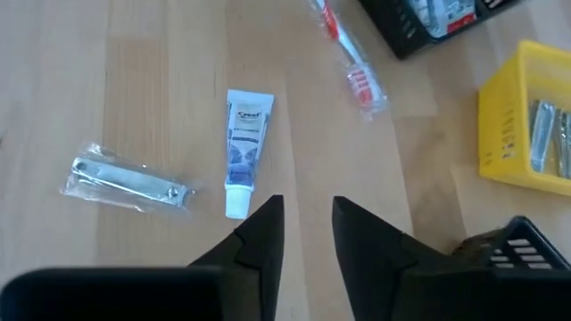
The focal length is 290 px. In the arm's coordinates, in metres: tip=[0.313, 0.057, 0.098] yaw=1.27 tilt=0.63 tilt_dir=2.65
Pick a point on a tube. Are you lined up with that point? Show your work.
Tube: at (242, 152)
Where the gripper would land if it went straight down: (277, 222)
Error right in the picture ≈ -0.027 m
Error up in the picture ≈ 0.048 m
Picture right, in the arm's axes = (cos(yaw), sin(yaw)) = (cos(1.27), sin(1.27)) = (0.296, 0.955)
Picture up, in the arm's axes = (-sin(yaw), cos(yaw)) = (-0.955, 0.296)
Move = error right · picture right + error up · picture up = -0.027 · (0.296, 0.955) + 0.048 · (-0.955, 0.296) = (-0.054, -0.012) m
Target = tip + move = (0.313, 0.057) + (-0.054, -0.012) = (0.259, 0.045) m
Length of the move = √((-0.054)² + (-0.012)²) = 0.055 m
Lined up (within 0.02 m)? 0.055 ≥ 0.02, so no
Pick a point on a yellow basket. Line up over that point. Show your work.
Yellow basket: at (500, 134)
Where the gripper would land if it went straight down: (277, 222)
Error right in the picture ≈ 0.178 m
Error up in the picture ≈ 0.070 m
Picture right, in the arm's axes = (cos(yaw), sin(yaw)) = (cos(1.27), sin(1.27)) = (0.296, 0.955)
Picture up, in the arm's axes = (-sin(yaw), cos(yaw)) = (-0.955, 0.296)
Move = error right · picture right + error up · picture up = 0.178 · (0.296, 0.955) + 0.070 · (-0.955, 0.296) = (-0.014, 0.191) m
Target = tip + move = (0.313, 0.057) + (-0.014, 0.191) = (0.299, 0.248) m
Length of the move = √((-0.014)² + 0.191²) = 0.192 m
Already lined up (within 0.02 m)? 0.192 ≥ 0.02, so no
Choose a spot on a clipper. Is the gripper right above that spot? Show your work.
Clipper: at (126, 185)
Where the gripper would land if it went straight down: (277, 222)
Error right in the picture ≈ -0.105 m
Error up in the picture ≈ 0.023 m
Picture right, in the arm's axes = (cos(yaw), sin(yaw)) = (cos(1.27), sin(1.27)) = (0.296, 0.955)
Picture up, in the arm's axes = (-sin(yaw), cos(yaw)) = (-0.955, 0.296)
Move = error right · picture right + error up · picture up = -0.105 · (0.296, 0.955) + 0.023 · (-0.955, 0.296) = (-0.053, -0.093) m
Target = tip + move = (0.313, 0.057) + (-0.053, -0.093) = (0.260, -0.036) m
Length of the move = √((-0.053)² + (-0.093)²) = 0.107 m
Lined up (within 0.02 m)? 0.107 ≥ 0.02, so no
